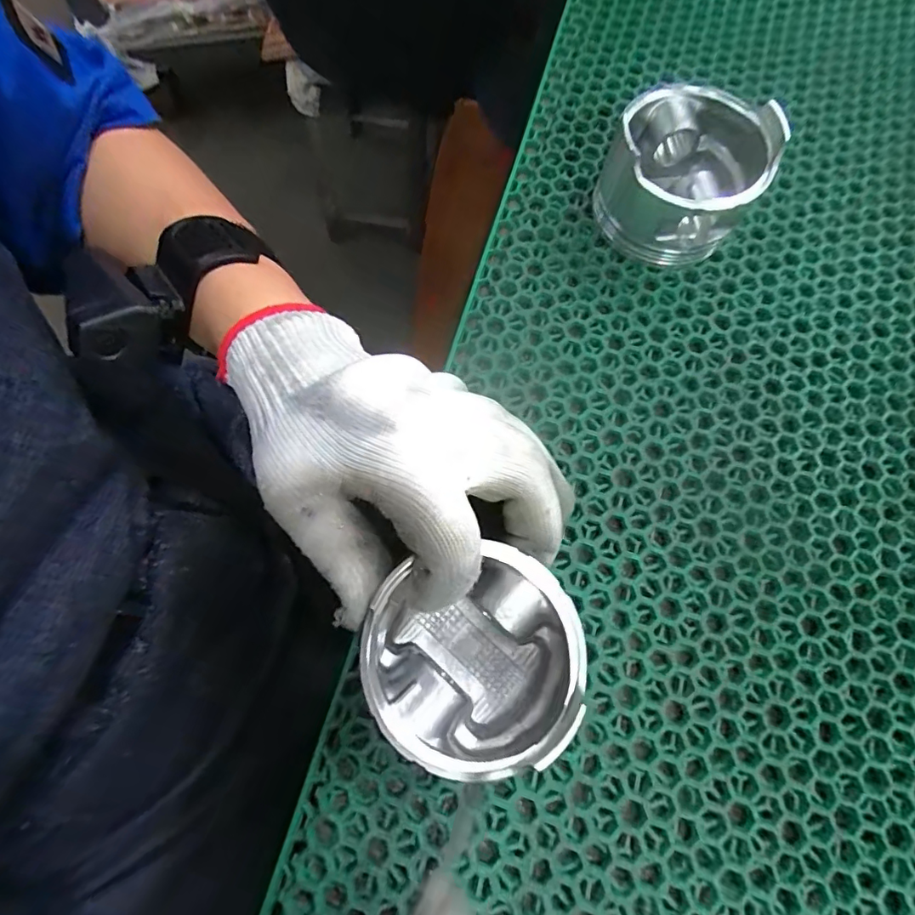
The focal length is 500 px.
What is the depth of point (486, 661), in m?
0.168
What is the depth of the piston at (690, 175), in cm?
26.5
